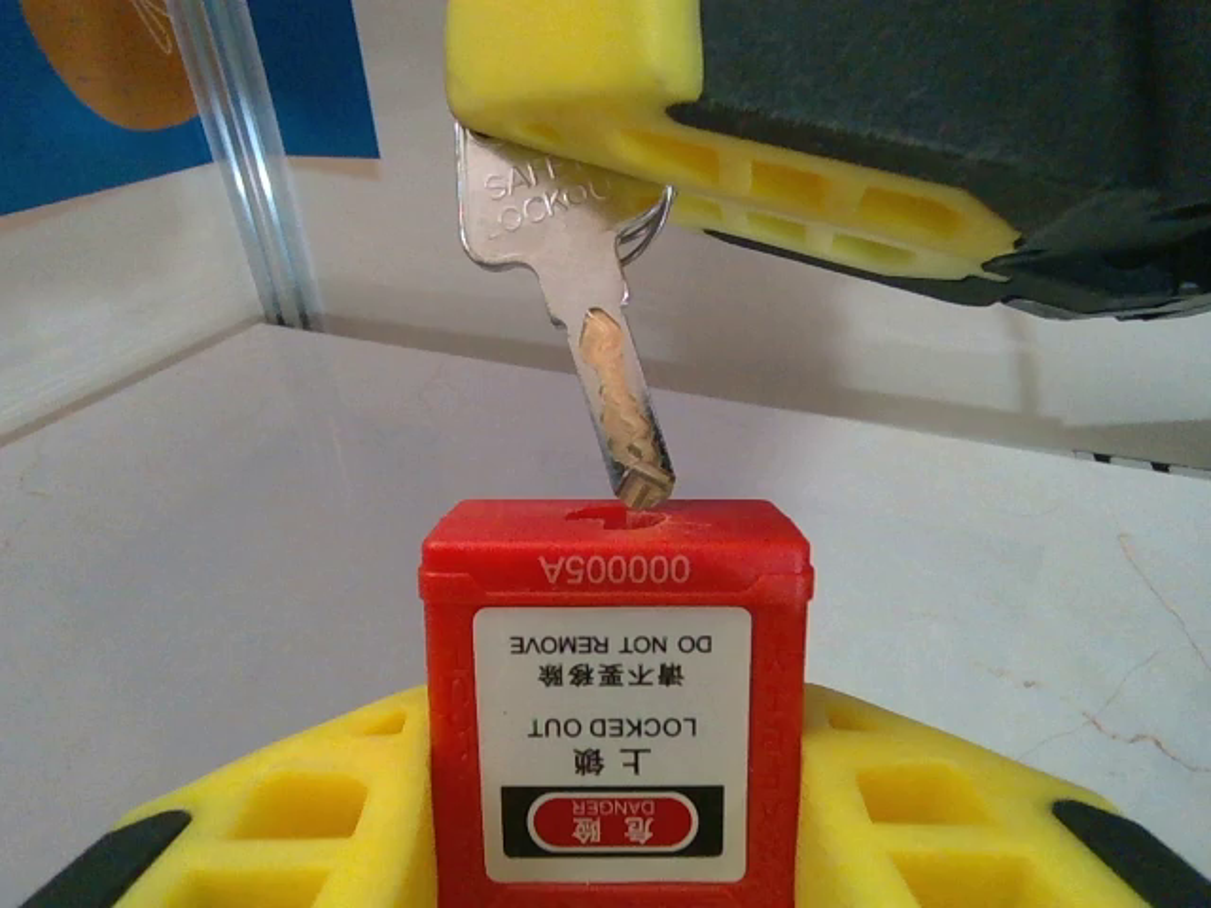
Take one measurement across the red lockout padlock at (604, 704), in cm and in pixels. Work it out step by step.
Physical size ≈ 3.6 cm
Edge pixels: (430, 704), (801, 704)
Apparent size = 801 - 430 = 371 px
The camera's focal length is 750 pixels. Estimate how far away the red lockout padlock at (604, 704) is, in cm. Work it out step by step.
Depth = focal length · physical size / apparent size = 750 · 3.6 / 371 = 7.3 cm
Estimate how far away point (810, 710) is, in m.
0.08
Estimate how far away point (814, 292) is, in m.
0.50
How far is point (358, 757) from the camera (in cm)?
7.4
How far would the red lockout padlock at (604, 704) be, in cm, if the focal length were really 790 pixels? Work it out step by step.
Depth = focal length · physical size / apparent size = 790 · 3.6 / 371 = 7.7 cm
